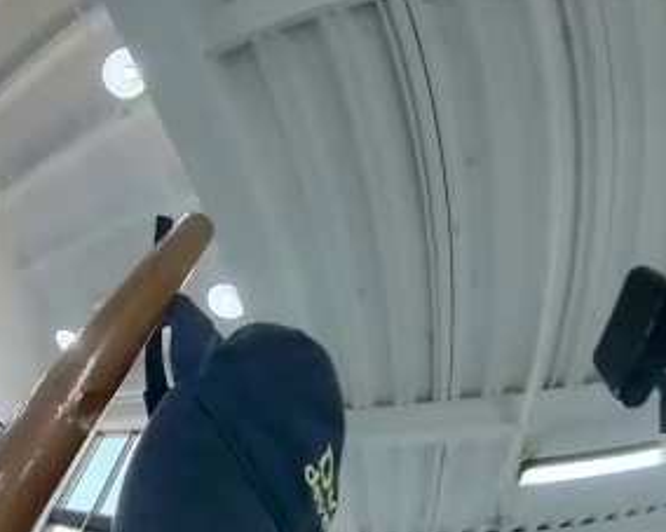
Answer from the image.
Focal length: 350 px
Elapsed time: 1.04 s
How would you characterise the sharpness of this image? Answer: It is somewhat soft and lacks fine detail.
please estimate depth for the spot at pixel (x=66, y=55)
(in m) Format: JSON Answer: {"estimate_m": 3.90}
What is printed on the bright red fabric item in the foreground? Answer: The fabric item is navy blue, with a pale yellowish design.
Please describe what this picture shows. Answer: The picture shows an upward view of a white ridged ceiling with several lights, with a brown pole, a navy fabric item bearing a pale design and a black object in the foreground.
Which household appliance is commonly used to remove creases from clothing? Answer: An iron.
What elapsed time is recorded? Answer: 1.04 s
